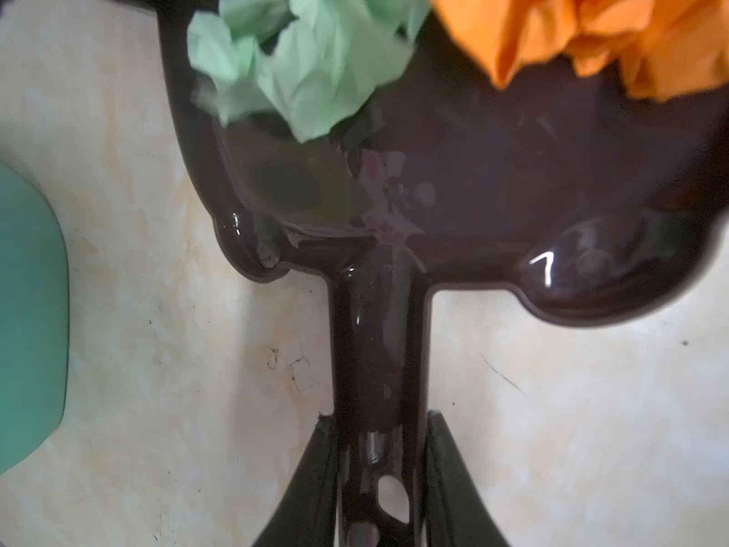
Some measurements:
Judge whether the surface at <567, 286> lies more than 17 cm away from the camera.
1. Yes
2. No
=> 2. No
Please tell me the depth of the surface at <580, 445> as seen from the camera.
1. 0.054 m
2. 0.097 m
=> 2. 0.097 m
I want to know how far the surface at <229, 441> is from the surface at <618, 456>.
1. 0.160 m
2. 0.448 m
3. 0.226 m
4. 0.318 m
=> 1. 0.160 m
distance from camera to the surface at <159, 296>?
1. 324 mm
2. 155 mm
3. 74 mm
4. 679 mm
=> 2. 155 mm
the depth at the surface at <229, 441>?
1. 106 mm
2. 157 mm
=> 2. 157 mm
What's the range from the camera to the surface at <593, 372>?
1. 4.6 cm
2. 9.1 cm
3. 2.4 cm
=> 2. 9.1 cm
